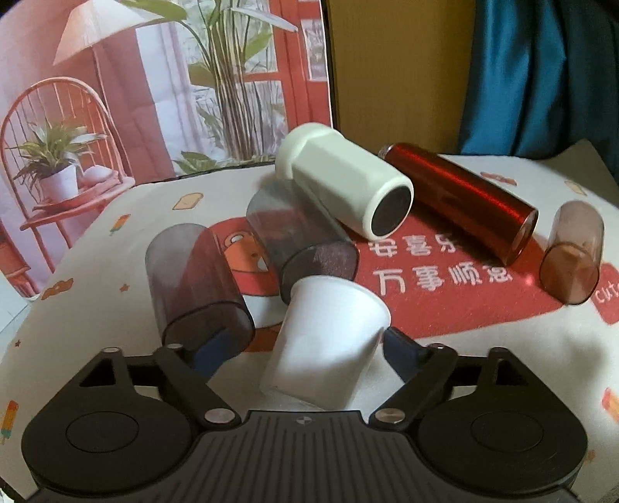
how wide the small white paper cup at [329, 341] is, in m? 0.053 m
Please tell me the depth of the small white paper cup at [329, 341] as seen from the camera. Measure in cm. 14.2 cm
